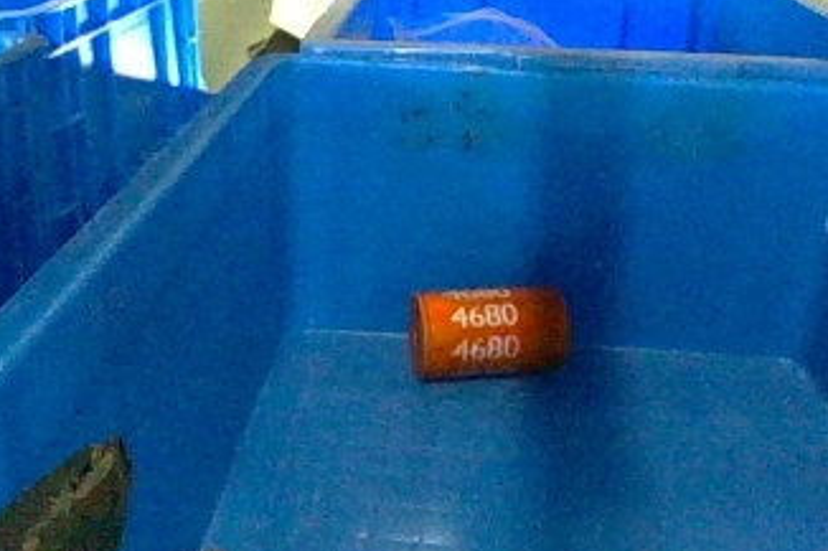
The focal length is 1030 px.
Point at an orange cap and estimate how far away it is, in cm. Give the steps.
Position in the image: (488, 331)
Edge pixels: (410, 339), (569, 326)
Apparent size = sqrt((569 - 410)**2 + (339 - 326)**2) = 160 px
True size ~ 8.5 cm
Depth = focal length * true size / apparent size = 1030 * 8.5 / 160 = 54.7 cm
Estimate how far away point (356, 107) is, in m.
0.53
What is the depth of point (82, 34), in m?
0.70
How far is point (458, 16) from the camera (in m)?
0.80
